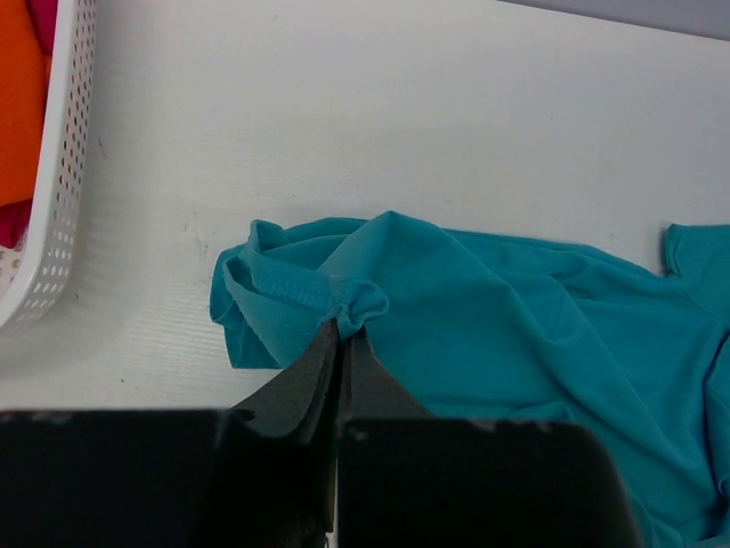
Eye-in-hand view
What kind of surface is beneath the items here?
A plain white surface

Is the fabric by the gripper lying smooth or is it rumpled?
Rumpled, with loose folds

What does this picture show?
A dark gripper is holding part of a teal piece of fabric that lies on a white surface, with a white perforated basket of brightly coloured cloth at the left edge.

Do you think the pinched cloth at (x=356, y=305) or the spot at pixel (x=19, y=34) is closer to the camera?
the pinched cloth at (x=356, y=305)

